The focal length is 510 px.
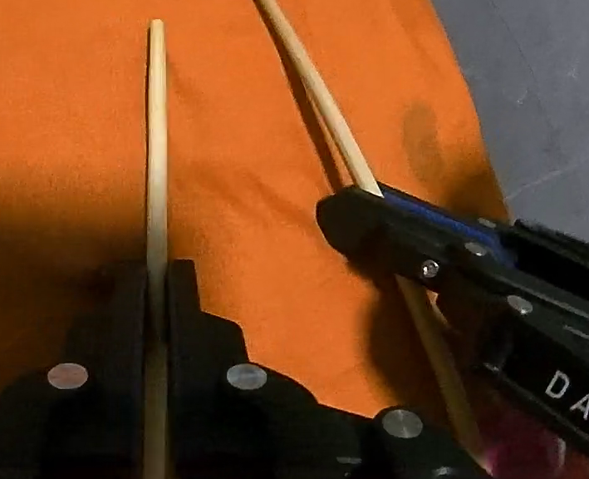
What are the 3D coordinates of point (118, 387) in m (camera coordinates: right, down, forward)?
(-0.028, 0.026, 0.082)

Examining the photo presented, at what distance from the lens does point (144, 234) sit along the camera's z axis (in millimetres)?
132

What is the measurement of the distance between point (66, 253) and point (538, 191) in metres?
0.706

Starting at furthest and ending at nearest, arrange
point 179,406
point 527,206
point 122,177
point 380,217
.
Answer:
point 527,206
point 380,217
point 122,177
point 179,406

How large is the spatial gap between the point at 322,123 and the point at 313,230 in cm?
3.9

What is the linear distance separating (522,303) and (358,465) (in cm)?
6.6

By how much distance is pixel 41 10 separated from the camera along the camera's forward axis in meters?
0.125

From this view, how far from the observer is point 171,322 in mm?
102

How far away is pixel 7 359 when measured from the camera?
0.350 feet

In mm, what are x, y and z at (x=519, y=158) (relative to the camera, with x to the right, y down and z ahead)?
(338, -100, 697)

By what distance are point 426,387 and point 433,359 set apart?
13mm

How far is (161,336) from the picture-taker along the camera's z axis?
11.6cm

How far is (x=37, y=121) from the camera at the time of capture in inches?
4.74

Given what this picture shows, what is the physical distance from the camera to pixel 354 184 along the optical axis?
0.170 m

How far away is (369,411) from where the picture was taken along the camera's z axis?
0.523ft

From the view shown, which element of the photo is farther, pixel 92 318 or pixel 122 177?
pixel 122 177

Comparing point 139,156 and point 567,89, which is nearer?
point 139,156

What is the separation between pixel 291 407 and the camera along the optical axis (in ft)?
0.270

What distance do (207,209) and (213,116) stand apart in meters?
0.030

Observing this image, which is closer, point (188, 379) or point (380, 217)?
point (188, 379)

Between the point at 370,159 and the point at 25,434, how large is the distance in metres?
0.148

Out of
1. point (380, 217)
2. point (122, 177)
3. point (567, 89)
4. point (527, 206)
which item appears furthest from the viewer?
point (527, 206)

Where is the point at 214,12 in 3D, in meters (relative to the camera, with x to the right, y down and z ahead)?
(-0.025, -0.076, 0.159)
